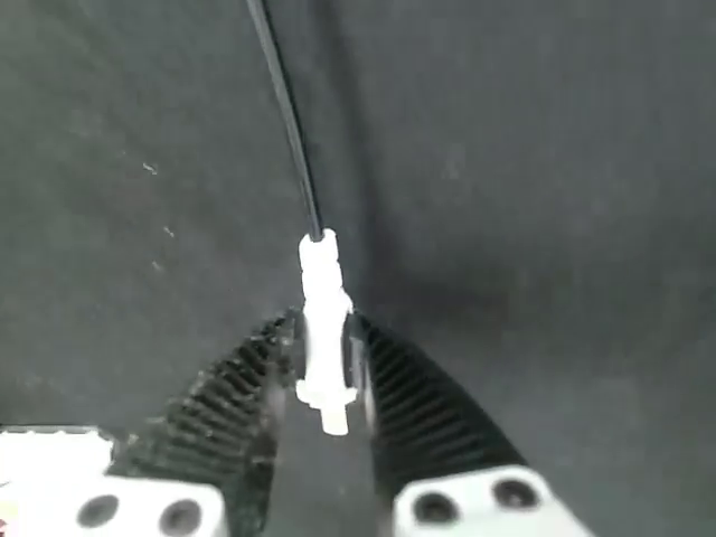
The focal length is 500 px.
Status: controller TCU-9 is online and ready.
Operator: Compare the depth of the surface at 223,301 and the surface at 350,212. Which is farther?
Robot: surface at 223,301
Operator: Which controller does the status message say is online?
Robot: The status message says controller TCU-9 is online.
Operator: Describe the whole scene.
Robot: Two black ridged gripper fingers hold a white connector-like piece with a thin dark cable running up from it. The background is a plain dark grey surface with a few small pale specks. Part of a bright white object shows at the lower left, and white mounts with dark round holes or screws sit at the bottom edge.
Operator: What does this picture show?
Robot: A gripper with black ridged fingers is holding a white connector on a thin dark cable above a dark surface.
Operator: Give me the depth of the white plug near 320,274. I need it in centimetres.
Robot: 12.3
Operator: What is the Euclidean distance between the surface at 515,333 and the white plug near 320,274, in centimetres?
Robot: 5.9
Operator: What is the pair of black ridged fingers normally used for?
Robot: Gripping and holding objects
